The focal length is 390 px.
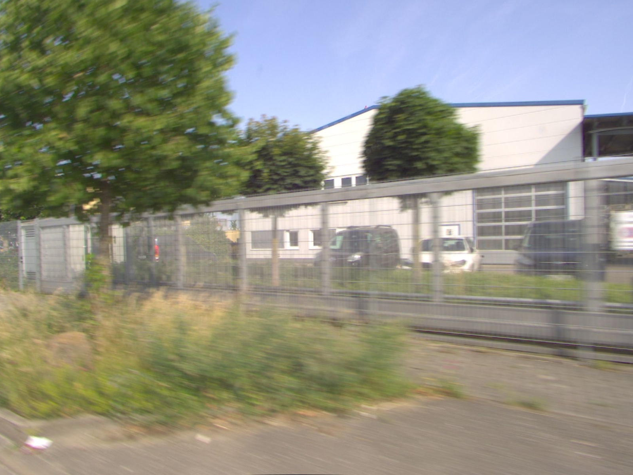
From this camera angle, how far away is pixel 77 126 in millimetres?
3321

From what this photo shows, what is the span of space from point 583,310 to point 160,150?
5097mm

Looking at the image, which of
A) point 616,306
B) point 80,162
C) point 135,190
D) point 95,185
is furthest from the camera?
point 616,306

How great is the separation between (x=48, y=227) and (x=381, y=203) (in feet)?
32.6

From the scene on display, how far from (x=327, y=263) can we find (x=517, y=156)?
17.2 meters

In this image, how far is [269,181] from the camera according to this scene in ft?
26.5

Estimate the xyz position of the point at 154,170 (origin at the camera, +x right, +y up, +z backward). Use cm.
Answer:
(-200, 79, -470)

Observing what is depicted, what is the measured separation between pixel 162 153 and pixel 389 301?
375cm

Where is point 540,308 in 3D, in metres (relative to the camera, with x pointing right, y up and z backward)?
(2.70, -0.82, -4.83)

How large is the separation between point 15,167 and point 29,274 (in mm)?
12075

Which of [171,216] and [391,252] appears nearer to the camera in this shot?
[171,216]

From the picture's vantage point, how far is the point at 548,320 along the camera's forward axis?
15.8 feet

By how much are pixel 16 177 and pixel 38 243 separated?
847 cm

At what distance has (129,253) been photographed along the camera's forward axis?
350 inches

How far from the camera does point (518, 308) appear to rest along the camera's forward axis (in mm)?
5081

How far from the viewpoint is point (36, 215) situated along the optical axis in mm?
4281

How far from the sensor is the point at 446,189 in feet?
17.7

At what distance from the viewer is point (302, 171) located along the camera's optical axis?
8.26m

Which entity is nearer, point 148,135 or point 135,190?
point 148,135

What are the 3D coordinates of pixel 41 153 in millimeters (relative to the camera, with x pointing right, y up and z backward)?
(-2805, 820, -3822)

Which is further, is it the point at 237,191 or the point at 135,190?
the point at 237,191

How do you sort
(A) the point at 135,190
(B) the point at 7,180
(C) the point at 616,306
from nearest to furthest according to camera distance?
(B) the point at 7,180
(A) the point at 135,190
(C) the point at 616,306

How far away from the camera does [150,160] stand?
4048 millimetres
